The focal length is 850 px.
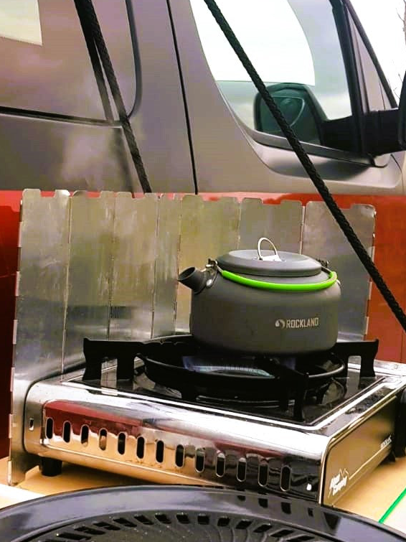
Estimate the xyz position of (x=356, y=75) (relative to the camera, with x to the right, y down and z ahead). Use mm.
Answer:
(440, -557, 2491)

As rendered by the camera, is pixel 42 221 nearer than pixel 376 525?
No

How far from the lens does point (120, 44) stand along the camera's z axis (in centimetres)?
148

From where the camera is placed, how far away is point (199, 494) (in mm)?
881

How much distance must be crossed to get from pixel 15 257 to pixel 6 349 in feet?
0.43

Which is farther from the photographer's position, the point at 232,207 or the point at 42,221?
the point at 232,207

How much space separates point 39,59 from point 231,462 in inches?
26.6

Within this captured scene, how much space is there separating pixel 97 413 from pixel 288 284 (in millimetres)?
306

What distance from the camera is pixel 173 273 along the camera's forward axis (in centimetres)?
145

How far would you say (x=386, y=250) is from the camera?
2.34 meters

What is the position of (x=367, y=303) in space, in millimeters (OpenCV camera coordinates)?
(287, 57, 1490)

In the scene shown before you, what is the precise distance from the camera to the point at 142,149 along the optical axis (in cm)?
148

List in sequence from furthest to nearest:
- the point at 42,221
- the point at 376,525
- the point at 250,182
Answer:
the point at 250,182
the point at 42,221
the point at 376,525

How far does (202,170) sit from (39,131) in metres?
0.46

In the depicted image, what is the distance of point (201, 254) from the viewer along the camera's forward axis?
1.45 metres

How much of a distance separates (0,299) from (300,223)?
0.63 meters

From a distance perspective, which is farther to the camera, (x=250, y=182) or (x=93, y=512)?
(x=250, y=182)

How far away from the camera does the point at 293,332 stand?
1.13m

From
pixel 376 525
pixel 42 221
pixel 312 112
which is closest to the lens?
pixel 376 525

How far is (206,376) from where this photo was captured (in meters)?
1.12

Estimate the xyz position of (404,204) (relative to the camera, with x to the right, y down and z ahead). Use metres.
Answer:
(0.61, -0.20, 2.58)

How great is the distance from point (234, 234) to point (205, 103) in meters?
0.32

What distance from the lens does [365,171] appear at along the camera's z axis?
2.45 m
